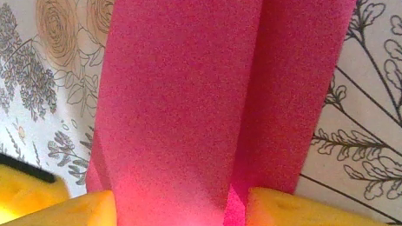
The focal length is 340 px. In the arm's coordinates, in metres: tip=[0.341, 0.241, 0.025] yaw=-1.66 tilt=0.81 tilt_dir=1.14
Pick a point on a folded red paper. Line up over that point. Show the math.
Folded red paper: pixel (193, 42)
Going straight down, the gripper lands at: (188, 202)
Error right in the picture ≈ 0.000 m
Error up in the picture ≈ 0.044 m
Picture right, in the arm's axes = (cos(yaw), sin(yaw)) = (cos(-1.66), sin(-1.66)) = (-0.089, -0.996)
Picture up, in the arm's axes = (-sin(yaw), cos(yaw)) = (0.996, -0.089)
Move = error right × picture right + error up × picture up = 0.000 × (-0.089, -0.996) + 0.044 × (0.996, -0.089) = (0.044, -0.004) m
Target = tip + move = (0.341, 0.241) + (0.044, -0.004) = (0.385, 0.237) m
Distance to move = √(0.044² + (-0.004)²) = 0.044 m
Lined up before the move (within 0.02 m)? 0.044 ≥ 0.02, so no
